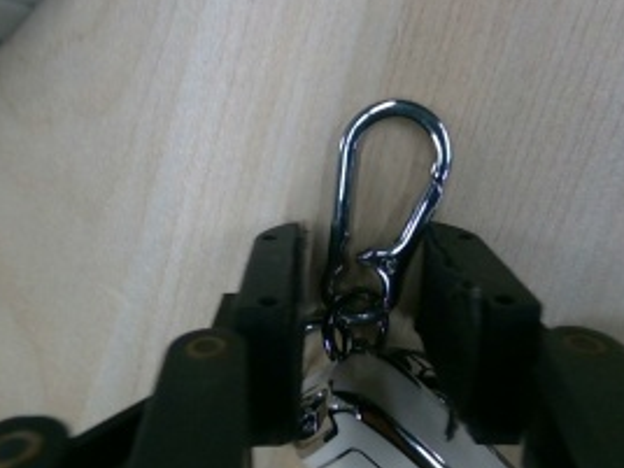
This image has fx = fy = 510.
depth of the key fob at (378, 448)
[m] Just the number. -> 0.084
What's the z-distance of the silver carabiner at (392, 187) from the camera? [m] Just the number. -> 0.105
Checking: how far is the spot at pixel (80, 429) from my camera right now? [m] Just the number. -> 0.128
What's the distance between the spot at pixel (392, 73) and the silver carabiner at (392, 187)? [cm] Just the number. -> 2.3
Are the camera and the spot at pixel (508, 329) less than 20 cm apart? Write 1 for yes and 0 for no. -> 1
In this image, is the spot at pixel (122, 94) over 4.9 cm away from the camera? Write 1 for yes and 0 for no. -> 1
